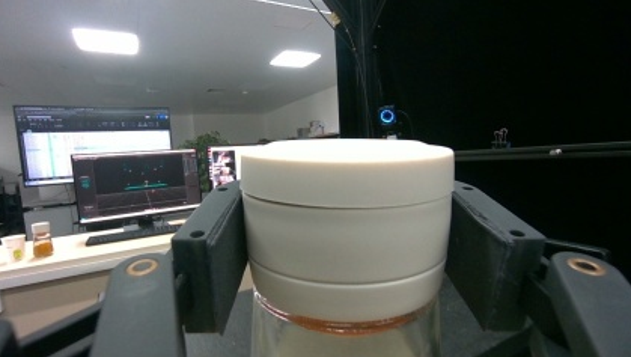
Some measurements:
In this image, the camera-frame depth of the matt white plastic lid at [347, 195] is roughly 7 cm.
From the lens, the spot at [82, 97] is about 365 cm away.
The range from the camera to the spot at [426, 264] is 8 cm.
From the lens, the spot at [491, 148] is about 95 cm away.
